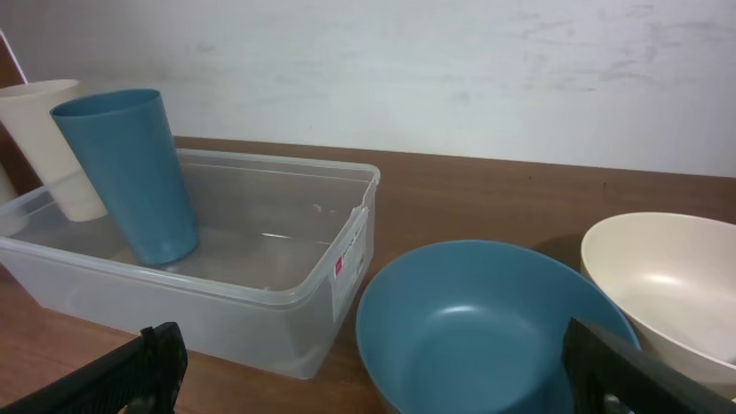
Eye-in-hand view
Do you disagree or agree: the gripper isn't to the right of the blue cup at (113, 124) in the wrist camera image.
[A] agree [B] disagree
B
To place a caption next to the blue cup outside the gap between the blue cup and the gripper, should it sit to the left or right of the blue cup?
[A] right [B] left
B
